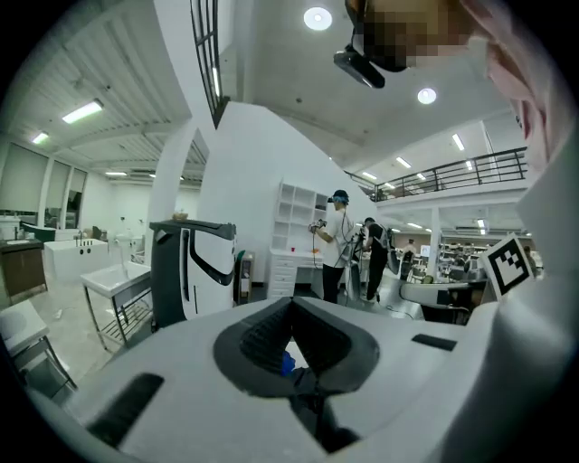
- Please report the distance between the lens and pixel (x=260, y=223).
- 7.8 feet
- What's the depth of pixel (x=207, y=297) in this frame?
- 2.9 feet
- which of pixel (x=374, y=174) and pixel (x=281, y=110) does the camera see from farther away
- pixel (x=374, y=174)
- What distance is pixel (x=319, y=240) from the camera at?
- 8.5 feet
